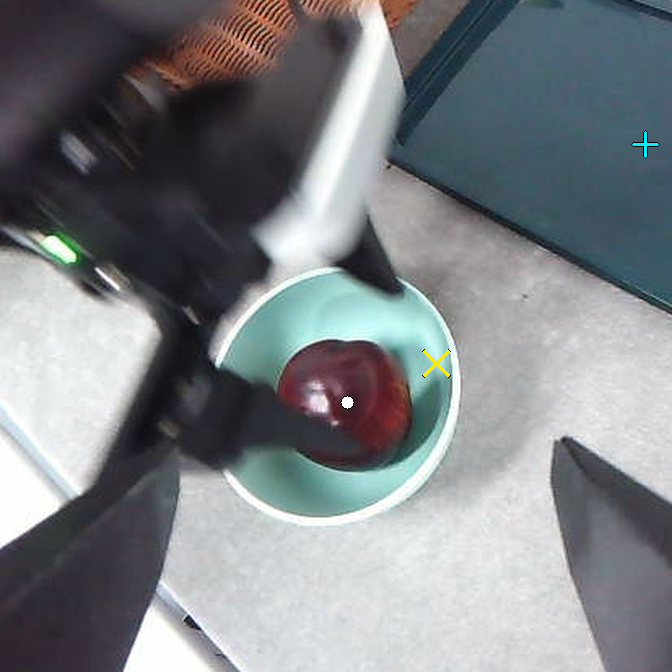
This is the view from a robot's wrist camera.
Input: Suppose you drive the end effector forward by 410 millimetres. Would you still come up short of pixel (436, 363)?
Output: No.
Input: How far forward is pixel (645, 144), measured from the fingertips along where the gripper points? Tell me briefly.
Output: Something like 285 millimetres.
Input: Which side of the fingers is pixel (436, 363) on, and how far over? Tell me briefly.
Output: Estimate: 34 millimetres right.
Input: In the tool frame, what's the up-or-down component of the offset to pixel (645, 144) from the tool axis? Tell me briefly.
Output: Estimate: 2 millimetres up.
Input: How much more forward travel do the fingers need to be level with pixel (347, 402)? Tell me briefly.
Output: That'd be 174 millimetres.
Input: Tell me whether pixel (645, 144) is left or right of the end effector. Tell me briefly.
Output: Right, no doubt.
